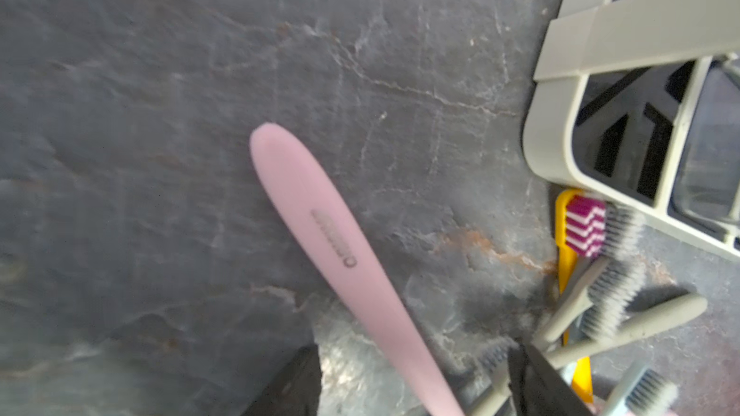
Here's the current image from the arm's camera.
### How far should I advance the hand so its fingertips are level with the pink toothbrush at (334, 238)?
0.4 inches along the approach axis.

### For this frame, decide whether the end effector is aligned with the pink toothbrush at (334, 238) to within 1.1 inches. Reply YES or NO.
NO.

